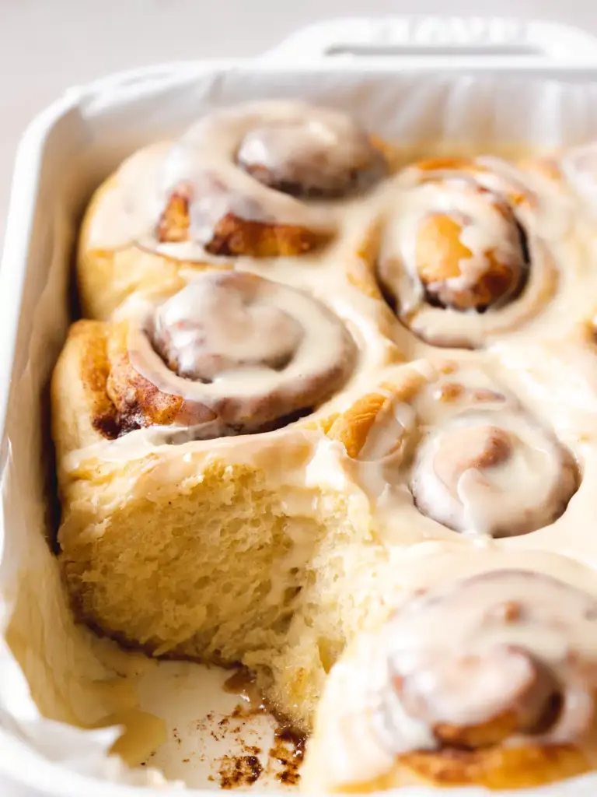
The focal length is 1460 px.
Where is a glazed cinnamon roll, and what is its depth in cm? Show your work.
Pixel: (195, 463)
Opposite edges: (157, 651), (230, 272)
Size in pixels = sqrt((230 - 157)**2 + (651 - 272)**2) = 386 px
Actual size ~ 9.5 cm
Depth = focal length * actual size / size in pixels = 1460 * 9.5 / 386 = 35.9 cm
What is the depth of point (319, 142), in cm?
41.3
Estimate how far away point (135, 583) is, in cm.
36.4
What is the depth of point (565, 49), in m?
0.470
